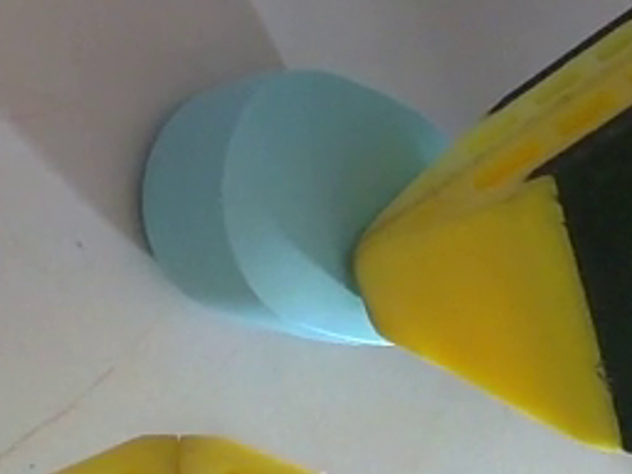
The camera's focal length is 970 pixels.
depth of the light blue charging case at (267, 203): 14.0 cm
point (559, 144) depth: 12.7 cm
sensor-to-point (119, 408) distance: 15.1 cm
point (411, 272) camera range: 13.9 cm
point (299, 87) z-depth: 14.6 cm
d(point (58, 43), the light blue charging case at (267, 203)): 4.0 cm
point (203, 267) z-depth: 14.2 cm
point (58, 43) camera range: 14.2 cm
